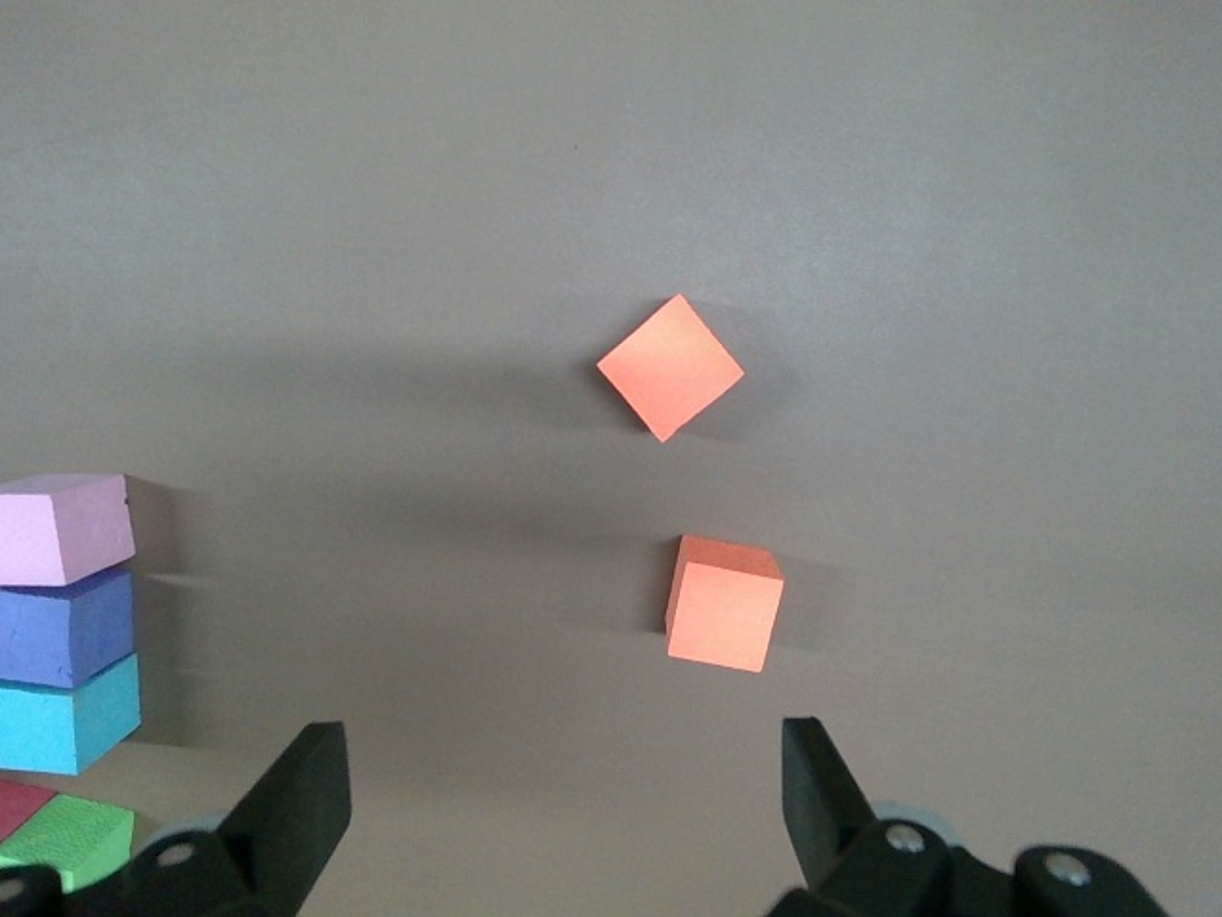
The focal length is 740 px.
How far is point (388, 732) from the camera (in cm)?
53.9
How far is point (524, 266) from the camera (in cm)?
46.8
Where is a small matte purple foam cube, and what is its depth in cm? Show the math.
Pixel: (62, 631)
Opposite edges: (66, 587), (66, 686)
Size in the image = 686 - 587 = 99 px
Actual size ~ 6.6 cm
Distance from the camera = focal length * actual size / size in the image = 740 * 6.6 / 99 = 49.3 cm
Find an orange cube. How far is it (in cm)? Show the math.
Pixel: (728, 583)
Opposite edges: (712, 664), (734, 545)
Size in the image = sqrt((734 - 712)**2 + (664 - 545)**2) = 121 px
Actual size ~ 7.6 cm
Distance from the camera = focal length * actual size / size in the image = 740 * 7.6 / 121 = 46.5 cm
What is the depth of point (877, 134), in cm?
44.1
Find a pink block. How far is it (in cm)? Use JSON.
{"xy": [65, 524], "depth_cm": 45.8}
